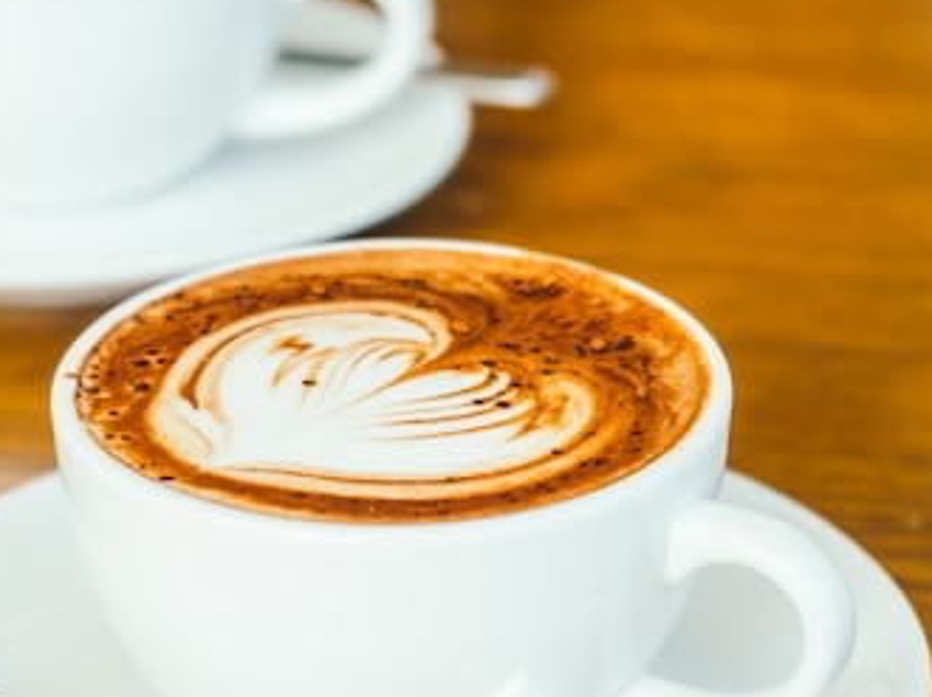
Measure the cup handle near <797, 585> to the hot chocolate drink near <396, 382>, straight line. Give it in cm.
The distance is about 7.2 centimeters.
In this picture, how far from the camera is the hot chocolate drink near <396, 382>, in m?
Roughly 0.547 meters from the viewpoint.
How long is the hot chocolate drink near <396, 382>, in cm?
About 9.4 centimeters, I think.
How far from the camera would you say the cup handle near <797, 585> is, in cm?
I'd estimate 51.1 centimeters.
